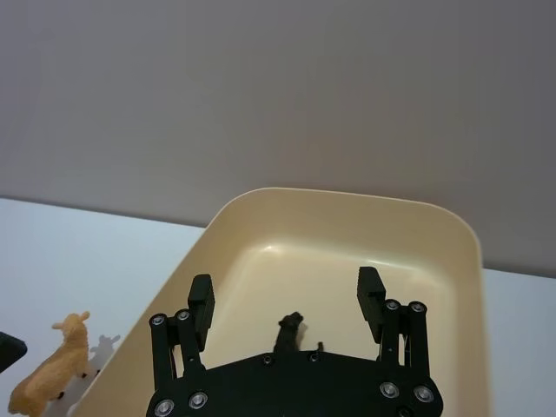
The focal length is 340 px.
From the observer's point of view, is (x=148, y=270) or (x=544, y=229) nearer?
(x=544, y=229)

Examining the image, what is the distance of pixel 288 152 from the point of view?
1.105ft

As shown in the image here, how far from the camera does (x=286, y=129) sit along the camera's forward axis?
31.7 centimetres

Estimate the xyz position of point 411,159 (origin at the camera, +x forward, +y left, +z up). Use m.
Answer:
(0.295, -0.116, 0.043)

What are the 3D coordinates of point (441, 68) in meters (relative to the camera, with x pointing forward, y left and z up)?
(0.235, -0.115, 0.098)

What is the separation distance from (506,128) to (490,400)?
0.18 m

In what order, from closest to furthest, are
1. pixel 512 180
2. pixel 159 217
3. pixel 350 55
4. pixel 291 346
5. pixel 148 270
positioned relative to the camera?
pixel 350 55 < pixel 512 180 < pixel 291 346 < pixel 148 270 < pixel 159 217

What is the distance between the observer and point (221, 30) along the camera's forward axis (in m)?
0.27

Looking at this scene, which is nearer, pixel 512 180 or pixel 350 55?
pixel 350 55

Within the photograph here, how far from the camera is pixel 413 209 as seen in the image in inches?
12.45

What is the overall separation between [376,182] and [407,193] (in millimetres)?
31

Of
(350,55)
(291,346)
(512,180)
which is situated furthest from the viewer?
(291,346)

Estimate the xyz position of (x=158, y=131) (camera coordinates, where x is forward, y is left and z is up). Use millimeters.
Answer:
(377, 130, 85)

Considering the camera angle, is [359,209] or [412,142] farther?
[359,209]

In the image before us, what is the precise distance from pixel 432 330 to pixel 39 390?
1.134ft

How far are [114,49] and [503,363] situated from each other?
1.439 ft

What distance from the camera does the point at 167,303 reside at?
0.30 m

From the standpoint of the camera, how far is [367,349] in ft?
1.00

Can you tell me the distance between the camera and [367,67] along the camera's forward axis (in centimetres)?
25.2

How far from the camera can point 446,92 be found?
246 millimetres

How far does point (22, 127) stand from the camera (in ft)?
1.49

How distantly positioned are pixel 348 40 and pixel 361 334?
25.1cm

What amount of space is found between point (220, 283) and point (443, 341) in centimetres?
22.2
